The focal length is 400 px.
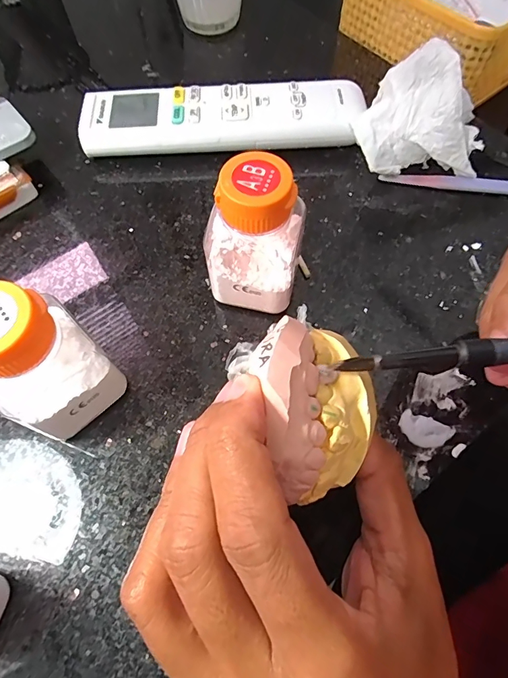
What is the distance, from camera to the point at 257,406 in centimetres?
10.8

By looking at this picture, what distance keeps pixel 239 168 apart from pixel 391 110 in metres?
0.126

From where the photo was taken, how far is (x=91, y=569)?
0.527 feet

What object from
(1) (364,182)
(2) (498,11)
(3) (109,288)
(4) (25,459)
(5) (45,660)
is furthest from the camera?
(2) (498,11)

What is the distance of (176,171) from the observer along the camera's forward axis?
0.255 meters

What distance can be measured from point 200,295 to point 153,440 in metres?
0.079

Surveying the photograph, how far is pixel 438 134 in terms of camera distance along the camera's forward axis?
0.225 metres

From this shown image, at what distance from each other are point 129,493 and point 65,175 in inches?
7.89

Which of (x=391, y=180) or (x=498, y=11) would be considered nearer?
(x=391, y=180)

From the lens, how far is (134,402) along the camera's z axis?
0.190m

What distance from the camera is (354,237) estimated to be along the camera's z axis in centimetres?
23.2

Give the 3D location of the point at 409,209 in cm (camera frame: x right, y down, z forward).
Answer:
(9.4, -7.8, 24.0)

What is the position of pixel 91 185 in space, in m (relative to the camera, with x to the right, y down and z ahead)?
(-0.101, -0.096, 0.250)

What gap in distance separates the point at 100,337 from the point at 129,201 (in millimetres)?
93

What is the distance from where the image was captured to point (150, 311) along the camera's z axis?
8.33 inches

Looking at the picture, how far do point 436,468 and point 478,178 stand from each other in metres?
0.177

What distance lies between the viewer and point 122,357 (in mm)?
200

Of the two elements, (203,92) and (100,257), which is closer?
(100,257)

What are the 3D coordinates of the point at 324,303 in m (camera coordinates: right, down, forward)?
(0.038, -0.019, 0.213)

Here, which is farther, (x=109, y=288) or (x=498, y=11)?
(x=498, y=11)

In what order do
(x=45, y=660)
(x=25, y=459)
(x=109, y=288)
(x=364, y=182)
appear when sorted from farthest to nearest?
(x=364, y=182), (x=109, y=288), (x=25, y=459), (x=45, y=660)

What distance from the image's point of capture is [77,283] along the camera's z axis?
0.718ft

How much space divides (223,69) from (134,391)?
262 mm
